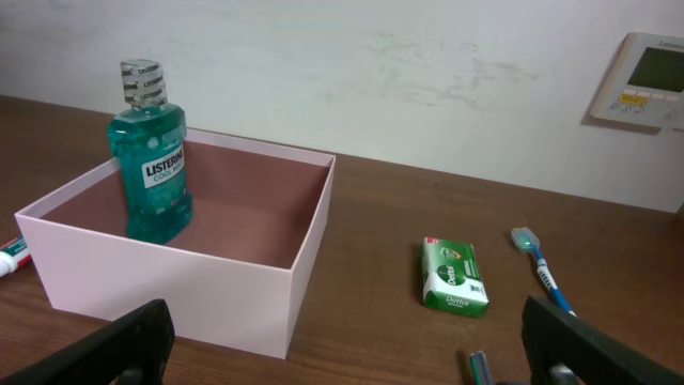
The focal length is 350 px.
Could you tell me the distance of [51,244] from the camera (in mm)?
234

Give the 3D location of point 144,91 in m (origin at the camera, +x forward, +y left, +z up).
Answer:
(0.285, 0.161, 0.083)

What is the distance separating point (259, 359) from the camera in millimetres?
260

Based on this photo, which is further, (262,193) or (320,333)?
(262,193)

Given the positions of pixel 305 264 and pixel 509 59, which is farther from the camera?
pixel 509 59

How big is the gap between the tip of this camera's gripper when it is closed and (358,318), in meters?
0.229

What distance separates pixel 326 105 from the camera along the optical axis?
593 millimetres

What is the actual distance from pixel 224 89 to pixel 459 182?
435 mm

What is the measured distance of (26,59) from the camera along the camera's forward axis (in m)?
0.612

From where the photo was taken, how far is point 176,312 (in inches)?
9.83

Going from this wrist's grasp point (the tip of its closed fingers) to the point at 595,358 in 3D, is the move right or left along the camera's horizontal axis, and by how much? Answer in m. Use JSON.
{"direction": "right", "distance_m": 0.050}

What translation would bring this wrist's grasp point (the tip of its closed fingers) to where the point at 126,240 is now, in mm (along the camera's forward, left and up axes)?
(126, 136, 4)

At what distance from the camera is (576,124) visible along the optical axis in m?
0.561

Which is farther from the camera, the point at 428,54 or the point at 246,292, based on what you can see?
the point at 428,54

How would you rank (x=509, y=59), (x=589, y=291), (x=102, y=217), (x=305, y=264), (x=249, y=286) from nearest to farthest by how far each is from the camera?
(x=249, y=286) → (x=305, y=264) → (x=102, y=217) → (x=589, y=291) → (x=509, y=59)

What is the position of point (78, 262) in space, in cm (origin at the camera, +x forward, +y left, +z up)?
(23.8, 18.1, -4.9)

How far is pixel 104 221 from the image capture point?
0.305 m

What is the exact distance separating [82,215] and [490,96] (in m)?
0.557

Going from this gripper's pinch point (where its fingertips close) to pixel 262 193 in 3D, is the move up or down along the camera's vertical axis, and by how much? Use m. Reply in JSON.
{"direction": "up", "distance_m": 0.033}

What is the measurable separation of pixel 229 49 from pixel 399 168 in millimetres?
348

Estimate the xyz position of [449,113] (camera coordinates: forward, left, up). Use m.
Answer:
(0.577, -0.184, 0.129)

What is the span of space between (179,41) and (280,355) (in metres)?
0.532

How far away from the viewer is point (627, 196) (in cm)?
61.1

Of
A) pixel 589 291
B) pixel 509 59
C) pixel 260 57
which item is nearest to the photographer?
pixel 589 291

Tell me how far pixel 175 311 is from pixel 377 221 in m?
0.268

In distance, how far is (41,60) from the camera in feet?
2.003

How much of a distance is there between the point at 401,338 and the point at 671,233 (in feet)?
1.761
